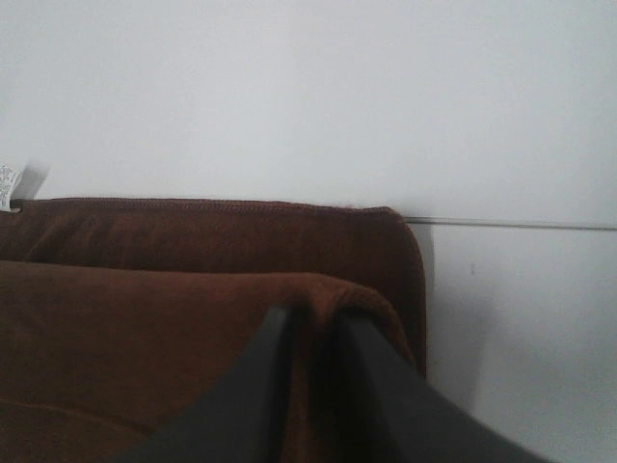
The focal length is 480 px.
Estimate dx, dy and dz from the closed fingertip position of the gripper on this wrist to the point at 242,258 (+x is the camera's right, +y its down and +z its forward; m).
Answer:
(-0.030, -0.012, 0.099)

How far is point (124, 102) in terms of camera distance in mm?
285

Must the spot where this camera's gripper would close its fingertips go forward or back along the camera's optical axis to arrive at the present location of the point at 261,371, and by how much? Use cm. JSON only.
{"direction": "back", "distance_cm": 3.5}

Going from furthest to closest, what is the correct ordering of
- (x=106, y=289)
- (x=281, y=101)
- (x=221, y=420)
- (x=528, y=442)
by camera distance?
(x=281, y=101) > (x=106, y=289) > (x=528, y=442) > (x=221, y=420)

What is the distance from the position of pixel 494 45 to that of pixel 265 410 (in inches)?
7.60

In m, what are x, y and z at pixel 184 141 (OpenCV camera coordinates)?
(-0.066, -0.039, 0.258)

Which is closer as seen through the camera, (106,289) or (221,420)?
(221,420)

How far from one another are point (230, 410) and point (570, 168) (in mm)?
162

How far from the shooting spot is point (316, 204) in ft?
0.712

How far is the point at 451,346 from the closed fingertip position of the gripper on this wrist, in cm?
7.8

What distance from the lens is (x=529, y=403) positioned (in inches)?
6.32

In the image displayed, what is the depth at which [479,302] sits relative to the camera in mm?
178

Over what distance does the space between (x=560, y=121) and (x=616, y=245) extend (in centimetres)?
5.3

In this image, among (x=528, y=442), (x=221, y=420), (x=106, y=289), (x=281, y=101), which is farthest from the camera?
(x=281, y=101)

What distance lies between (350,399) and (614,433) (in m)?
0.106

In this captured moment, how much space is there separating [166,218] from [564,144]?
0.181 meters

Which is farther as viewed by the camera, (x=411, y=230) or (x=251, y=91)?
(x=251, y=91)

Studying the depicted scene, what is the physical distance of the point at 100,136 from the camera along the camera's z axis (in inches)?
11.13

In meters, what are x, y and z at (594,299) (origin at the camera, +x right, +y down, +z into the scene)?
(0.096, 0.029, 0.165)

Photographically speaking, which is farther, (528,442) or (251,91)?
(251,91)

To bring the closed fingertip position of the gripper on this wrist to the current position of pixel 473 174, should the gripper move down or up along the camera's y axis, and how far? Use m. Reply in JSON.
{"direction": "up", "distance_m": 0.048}

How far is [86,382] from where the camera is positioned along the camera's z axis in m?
0.208

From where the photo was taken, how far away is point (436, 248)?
0.191m

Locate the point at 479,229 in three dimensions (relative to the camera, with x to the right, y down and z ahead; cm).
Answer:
(6.6, 0.6, 18.8)

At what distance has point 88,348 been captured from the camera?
0.670 ft

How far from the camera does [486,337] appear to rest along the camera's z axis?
173 mm

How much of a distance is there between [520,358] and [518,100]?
0.336 ft
